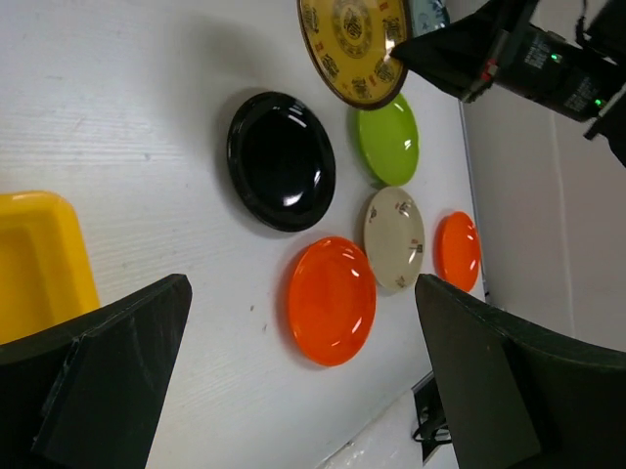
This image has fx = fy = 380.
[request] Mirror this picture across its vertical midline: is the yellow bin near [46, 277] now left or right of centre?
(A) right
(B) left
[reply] (A) right
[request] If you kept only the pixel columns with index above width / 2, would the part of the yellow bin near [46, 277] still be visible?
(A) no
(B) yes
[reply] (A) no
